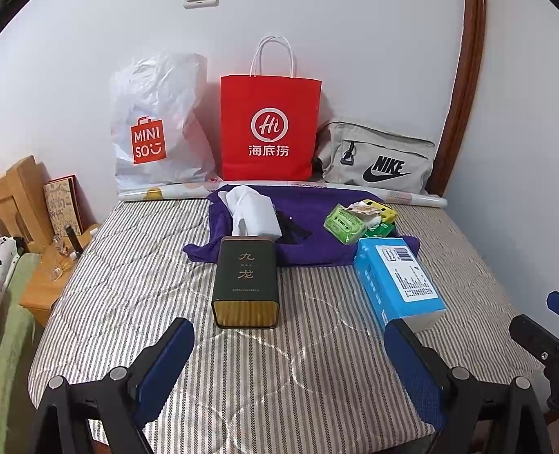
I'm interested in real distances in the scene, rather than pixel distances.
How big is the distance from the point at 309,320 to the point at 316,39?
66.3 cm

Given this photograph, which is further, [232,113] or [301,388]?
[232,113]

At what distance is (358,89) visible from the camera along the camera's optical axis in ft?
2.031

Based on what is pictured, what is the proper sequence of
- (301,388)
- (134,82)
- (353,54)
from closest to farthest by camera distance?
(301,388)
(134,82)
(353,54)

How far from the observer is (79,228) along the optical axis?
0.691 metres

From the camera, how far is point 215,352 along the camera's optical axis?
27.7 cm

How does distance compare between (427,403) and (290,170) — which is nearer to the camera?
(427,403)

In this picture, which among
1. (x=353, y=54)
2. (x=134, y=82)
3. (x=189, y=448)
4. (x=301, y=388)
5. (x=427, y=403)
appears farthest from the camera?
(x=353, y=54)

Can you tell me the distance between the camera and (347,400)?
234mm

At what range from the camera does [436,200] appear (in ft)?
2.059

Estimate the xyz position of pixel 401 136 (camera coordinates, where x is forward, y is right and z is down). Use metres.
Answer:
(0.599, 0.327, -0.255)

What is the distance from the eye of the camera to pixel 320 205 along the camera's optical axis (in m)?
0.565

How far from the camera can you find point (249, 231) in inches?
15.84

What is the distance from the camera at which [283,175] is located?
63.1 centimetres

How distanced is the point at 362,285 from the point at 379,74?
60.1cm

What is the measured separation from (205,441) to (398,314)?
0.898 ft

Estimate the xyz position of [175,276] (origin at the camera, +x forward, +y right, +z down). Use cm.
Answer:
(37.5, -16.8, 7.7)

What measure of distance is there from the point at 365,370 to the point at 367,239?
205 millimetres

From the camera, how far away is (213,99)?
57.5 cm

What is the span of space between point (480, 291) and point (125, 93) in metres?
0.881

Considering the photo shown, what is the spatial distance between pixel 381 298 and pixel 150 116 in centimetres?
55.8

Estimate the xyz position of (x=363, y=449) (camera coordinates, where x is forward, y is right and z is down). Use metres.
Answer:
(0.182, 0.091, 0.242)

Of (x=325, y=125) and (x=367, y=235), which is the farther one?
(x=325, y=125)
